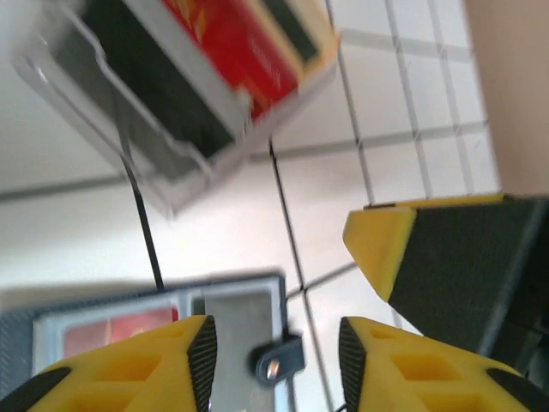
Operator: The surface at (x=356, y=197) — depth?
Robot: ~29.6 cm
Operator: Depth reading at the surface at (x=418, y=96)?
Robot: ~37.6 cm
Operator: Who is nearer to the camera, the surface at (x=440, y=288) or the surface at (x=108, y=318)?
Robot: The surface at (x=440, y=288)
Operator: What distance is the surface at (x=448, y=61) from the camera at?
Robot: ~42.9 cm
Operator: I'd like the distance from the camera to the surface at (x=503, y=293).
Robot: ~10.4 cm
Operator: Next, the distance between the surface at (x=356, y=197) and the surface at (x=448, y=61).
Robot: ~26.9 cm
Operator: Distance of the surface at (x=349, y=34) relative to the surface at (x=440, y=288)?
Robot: ~27.7 cm
